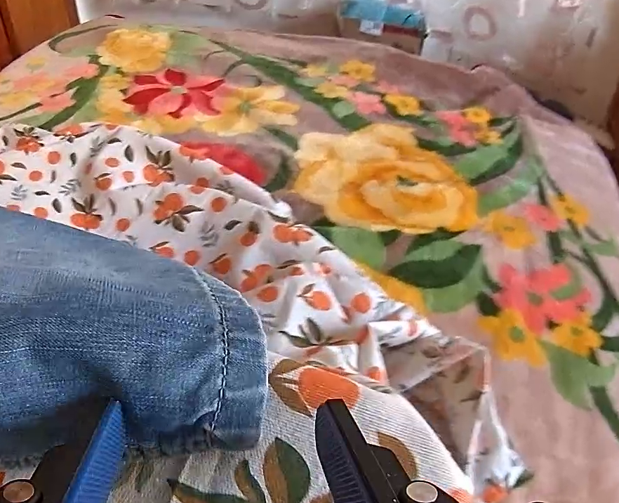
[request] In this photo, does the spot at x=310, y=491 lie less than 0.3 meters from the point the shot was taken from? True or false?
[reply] true
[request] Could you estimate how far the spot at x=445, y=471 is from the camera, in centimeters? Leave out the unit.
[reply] 14.7
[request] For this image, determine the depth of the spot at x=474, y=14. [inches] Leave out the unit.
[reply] 53.6
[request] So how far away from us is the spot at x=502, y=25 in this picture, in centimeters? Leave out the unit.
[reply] 136.0
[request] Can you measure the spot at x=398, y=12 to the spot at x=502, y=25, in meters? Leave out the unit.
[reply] 0.398
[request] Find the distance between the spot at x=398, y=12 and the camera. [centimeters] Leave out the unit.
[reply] 143.0
